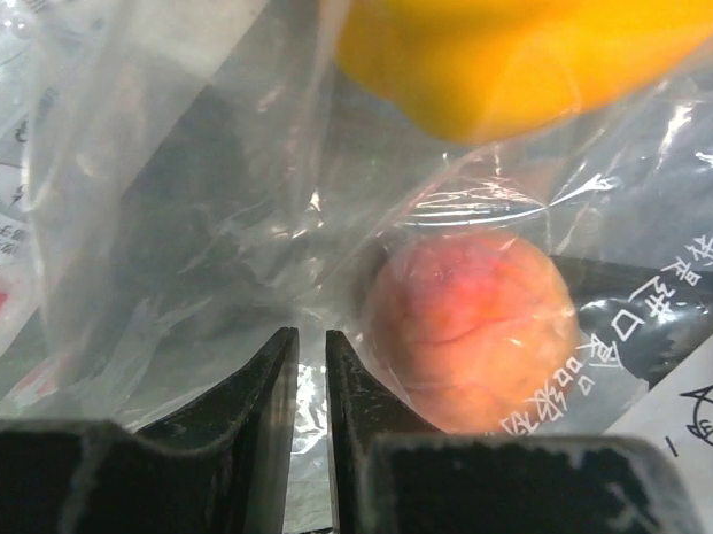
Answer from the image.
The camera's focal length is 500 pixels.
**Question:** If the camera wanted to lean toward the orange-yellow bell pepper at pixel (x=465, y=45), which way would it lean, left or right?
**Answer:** right

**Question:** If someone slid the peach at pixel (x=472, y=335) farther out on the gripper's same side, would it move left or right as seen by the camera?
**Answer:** right

